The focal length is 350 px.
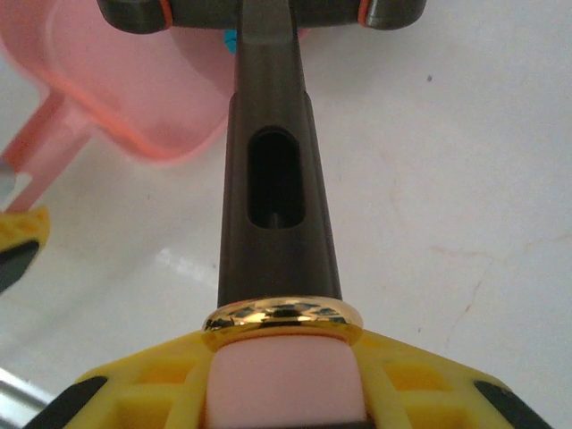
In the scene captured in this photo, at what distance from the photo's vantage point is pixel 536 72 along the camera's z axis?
18.9 cm

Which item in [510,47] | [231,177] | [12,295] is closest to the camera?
[231,177]

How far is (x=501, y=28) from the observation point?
18.8 cm

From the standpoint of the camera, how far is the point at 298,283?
0.07 meters

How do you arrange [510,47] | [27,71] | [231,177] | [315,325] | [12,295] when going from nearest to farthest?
[315,325], [231,177], [510,47], [27,71], [12,295]

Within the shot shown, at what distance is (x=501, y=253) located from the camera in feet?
0.67

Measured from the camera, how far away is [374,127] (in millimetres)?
202

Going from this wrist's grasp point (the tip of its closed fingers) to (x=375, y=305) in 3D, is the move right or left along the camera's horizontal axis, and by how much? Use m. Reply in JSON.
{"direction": "right", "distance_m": 0.055}

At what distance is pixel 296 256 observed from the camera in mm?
67

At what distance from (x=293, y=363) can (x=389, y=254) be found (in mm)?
168

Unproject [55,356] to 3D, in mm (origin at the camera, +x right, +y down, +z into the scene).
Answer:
(-162, 101, 247)

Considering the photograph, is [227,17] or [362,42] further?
[362,42]

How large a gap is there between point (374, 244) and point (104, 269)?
0.18m

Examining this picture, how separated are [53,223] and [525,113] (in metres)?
0.30

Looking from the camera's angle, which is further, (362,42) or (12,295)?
(12,295)

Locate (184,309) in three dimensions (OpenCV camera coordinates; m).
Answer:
(-0.066, 0.063, 0.231)

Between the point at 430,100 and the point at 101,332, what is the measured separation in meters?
0.26

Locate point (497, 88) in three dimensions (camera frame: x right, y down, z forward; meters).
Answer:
(0.118, -0.070, 0.192)

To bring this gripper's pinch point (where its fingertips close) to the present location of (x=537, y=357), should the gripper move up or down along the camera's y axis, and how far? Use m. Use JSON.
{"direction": "down", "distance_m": 0.053}

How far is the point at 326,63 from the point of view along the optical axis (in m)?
0.20

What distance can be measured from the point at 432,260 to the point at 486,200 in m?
0.05

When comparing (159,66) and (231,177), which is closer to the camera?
(231,177)

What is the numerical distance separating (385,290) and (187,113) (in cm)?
16.1

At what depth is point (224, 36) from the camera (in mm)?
199

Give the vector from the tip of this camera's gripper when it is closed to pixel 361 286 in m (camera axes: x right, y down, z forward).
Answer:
(0.046, 0.011, 0.122)

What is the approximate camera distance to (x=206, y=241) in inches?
8.75

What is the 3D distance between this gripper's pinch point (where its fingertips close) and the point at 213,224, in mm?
137
